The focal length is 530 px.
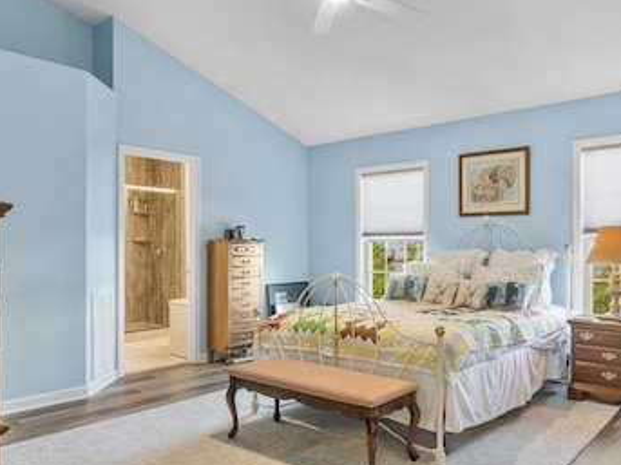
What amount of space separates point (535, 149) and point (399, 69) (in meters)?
1.56

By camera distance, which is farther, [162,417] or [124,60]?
[124,60]

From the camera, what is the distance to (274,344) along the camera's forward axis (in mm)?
4230

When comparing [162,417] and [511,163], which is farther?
[511,163]

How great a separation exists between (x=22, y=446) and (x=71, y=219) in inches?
75.3

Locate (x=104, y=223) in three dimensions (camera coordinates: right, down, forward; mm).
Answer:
(-1893, -73, 5215)

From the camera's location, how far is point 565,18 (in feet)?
12.4

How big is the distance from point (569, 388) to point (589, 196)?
179 cm

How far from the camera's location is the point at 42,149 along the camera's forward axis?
4.66 m

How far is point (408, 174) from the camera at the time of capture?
6251 millimetres

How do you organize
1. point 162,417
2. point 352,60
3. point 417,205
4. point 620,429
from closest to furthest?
point 620,429 < point 162,417 < point 352,60 < point 417,205

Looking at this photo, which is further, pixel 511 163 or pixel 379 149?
pixel 379 149

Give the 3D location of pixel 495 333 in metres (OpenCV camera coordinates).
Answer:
(1.33, 0.73, 3.60)

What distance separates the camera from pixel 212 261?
20.1ft

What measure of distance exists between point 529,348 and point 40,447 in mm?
3563

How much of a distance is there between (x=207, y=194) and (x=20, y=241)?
2078 mm

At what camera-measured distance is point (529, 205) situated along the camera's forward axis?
507 centimetres

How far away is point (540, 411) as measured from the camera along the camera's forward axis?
12.9 feet

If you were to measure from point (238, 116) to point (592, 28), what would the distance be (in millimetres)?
4018

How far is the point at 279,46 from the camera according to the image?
519 centimetres

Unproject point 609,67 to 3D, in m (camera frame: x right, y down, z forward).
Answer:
(2.52, -1.38, 4.20)

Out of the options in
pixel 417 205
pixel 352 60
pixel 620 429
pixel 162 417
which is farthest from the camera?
pixel 417 205

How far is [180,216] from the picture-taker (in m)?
8.09
